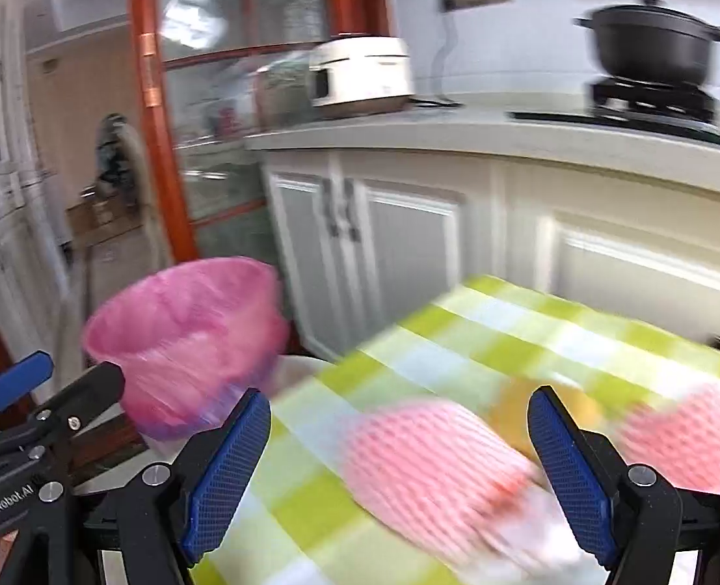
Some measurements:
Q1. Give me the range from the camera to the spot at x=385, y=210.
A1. About 695 millimeters.

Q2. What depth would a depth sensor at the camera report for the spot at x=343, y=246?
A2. About 857 millimeters.

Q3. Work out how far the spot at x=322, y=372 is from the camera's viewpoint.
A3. About 389 millimeters.

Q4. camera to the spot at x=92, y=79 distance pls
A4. About 3620 millimeters.

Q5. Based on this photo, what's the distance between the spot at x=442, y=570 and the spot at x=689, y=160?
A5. About 384 millimeters.

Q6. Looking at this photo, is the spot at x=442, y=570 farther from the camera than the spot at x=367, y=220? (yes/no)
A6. No.

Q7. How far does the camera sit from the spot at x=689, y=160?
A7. About 256 millimeters.

